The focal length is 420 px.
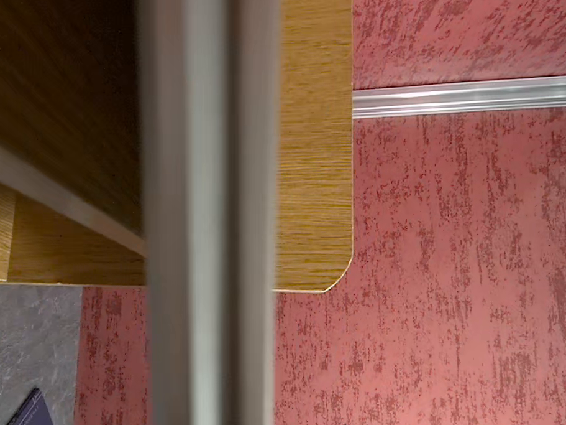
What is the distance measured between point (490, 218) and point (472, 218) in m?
0.027

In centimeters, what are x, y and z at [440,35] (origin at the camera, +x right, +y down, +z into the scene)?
(20.7, -22.1, 64.4)

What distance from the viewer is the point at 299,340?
0.721 meters

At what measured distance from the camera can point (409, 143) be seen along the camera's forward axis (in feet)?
2.603

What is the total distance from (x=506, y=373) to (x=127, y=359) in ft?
2.101

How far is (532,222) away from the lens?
0.757 metres

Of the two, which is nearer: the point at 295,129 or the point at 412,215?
the point at 295,129

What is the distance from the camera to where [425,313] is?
0.728 meters

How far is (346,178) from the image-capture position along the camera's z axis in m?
0.272

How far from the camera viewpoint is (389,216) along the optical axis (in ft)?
2.511

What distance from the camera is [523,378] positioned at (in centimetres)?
70.3

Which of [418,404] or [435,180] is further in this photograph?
[435,180]

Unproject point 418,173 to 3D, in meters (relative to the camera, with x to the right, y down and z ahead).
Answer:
(0.226, -0.057, 0.781)

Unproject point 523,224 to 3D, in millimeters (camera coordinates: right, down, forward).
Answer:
(385, 25, 757)

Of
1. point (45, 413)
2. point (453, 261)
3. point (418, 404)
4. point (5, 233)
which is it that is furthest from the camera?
point (453, 261)

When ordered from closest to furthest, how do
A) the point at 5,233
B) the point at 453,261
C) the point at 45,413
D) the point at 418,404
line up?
the point at 5,233 → the point at 45,413 → the point at 418,404 → the point at 453,261

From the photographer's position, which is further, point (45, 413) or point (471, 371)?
point (471, 371)

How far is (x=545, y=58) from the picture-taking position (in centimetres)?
71.3

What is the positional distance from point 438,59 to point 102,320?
69.8cm

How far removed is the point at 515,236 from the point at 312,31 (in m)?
0.600

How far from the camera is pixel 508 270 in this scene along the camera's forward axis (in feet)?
2.430

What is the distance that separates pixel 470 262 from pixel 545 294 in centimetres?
11.9

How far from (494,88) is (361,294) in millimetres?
381
